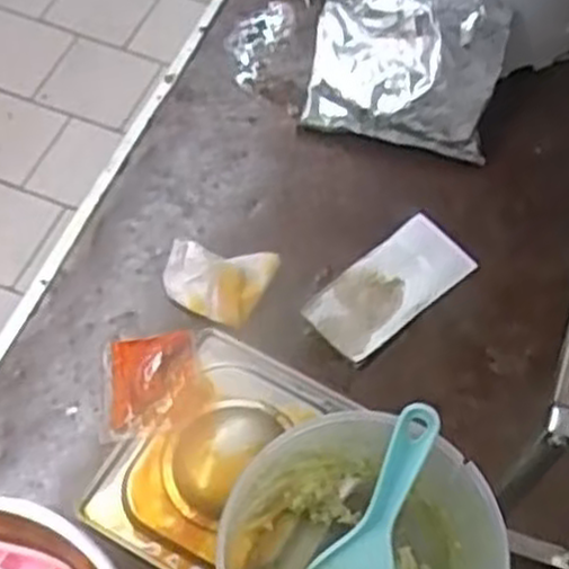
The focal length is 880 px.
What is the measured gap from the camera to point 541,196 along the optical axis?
2.460ft

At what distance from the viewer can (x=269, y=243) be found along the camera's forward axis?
0.744 m

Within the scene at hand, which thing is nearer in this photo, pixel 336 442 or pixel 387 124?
pixel 336 442

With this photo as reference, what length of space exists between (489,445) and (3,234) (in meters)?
1.158

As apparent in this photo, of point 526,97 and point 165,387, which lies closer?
point 165,387

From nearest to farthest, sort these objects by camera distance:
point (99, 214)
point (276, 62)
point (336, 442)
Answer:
1. point (336, 442)
2. point (99, 214)
3. point (276, 62)

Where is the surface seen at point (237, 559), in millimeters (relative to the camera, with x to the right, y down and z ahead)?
(-33, 190, 603)

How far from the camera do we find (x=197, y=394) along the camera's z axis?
675 millimetres

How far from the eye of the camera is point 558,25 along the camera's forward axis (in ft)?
2.609

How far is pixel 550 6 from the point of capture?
76.4 cm

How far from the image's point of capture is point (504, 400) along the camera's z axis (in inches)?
26.02

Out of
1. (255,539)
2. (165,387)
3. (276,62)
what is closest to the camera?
(255,539)

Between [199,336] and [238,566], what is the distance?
0.609 ft

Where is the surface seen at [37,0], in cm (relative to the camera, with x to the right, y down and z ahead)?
(-49.4, -56.8, 183.3)

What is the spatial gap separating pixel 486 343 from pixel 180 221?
277mm

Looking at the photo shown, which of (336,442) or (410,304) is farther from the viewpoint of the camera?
(410,304)

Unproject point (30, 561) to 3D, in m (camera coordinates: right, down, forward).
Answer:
(-0.160, 0.175, 0.557)

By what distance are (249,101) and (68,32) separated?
1.128 m

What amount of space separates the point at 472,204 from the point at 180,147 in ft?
0.862

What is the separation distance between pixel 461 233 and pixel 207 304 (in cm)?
22.2

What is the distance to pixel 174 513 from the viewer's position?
61.9 cm

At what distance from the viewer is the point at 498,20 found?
29.38 inches

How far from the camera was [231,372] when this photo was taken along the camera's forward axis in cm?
68.9
